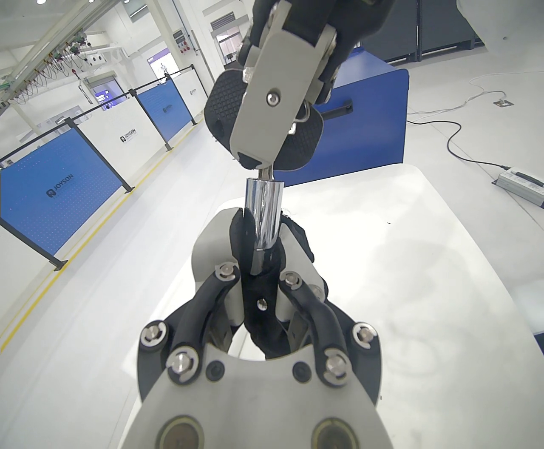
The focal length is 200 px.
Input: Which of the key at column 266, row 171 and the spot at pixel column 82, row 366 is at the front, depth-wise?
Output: The key at column 266, row 171.
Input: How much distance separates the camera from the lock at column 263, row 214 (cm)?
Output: 10.4cm.
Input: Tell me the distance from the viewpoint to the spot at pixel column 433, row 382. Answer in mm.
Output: 231mm.
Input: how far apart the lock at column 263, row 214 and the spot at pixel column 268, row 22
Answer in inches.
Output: 3.1in.
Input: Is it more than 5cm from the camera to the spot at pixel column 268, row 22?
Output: Yes.
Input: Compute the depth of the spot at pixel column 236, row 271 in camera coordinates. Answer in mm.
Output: 86mm.
